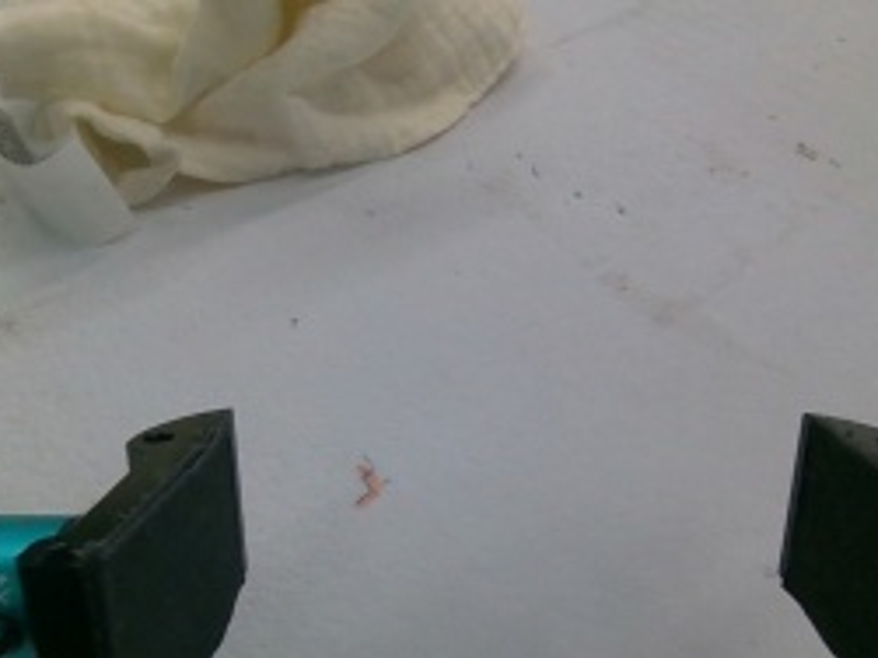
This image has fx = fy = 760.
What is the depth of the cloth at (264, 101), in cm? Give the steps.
True size ≈ 14.1 cm
Edge pixels: (22, 101), (477, 101)
Size in the image = 477 - 22 = 455 px
Distance = focal length * true size / size in the image = 760 * 14.1 / 455 = 23.6 cm
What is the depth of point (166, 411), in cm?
18.2
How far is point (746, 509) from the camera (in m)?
0.17
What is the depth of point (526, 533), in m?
0.17
